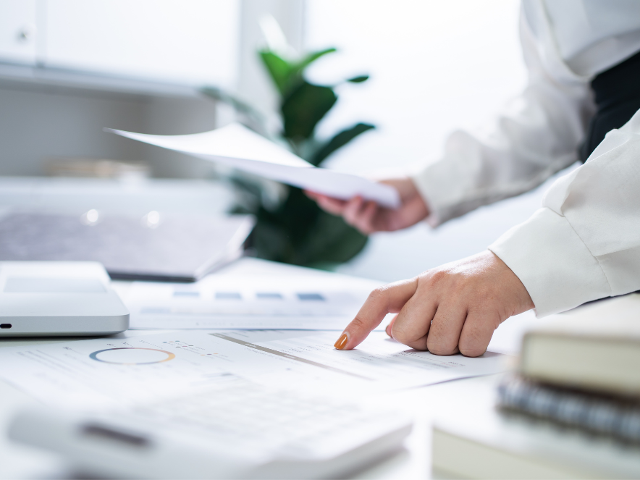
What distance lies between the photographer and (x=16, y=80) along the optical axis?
237 cm

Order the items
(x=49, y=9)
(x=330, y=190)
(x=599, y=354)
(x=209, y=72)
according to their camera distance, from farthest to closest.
1. (x=209, y=72)
2. (x=49, y=9)
3. (x=330, y=190)
4. (x=599, y=354)

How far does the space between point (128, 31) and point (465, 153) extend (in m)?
1.74

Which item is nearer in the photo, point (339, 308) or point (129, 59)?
point (339, 308)

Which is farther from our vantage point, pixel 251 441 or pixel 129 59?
pixel 129 59

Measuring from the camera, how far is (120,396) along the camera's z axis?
14.8 inches

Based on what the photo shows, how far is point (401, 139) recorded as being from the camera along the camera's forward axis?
229 centimetres

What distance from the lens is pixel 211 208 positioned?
8.18ft

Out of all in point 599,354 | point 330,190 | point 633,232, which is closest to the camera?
point 599,354

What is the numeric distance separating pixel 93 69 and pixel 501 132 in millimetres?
1748

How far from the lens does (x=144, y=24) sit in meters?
2.32

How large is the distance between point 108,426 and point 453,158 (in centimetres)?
83

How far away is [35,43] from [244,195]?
0.89m

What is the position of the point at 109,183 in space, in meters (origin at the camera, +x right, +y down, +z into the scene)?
(-0.79, -0.21, 2.25)

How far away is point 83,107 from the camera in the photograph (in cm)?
261

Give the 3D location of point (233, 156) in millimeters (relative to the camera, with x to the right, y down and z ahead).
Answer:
(-92, -89, 632)

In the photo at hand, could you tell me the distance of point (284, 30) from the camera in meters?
2.92

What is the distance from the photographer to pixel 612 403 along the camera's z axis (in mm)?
254

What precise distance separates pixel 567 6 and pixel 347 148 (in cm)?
174

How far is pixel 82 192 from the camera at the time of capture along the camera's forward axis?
212cm

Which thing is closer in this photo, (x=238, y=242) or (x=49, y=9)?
(x=238, y=242)

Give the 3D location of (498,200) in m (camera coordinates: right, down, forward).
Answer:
(0.32, -0.07, 1.05)

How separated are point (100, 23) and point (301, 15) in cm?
102
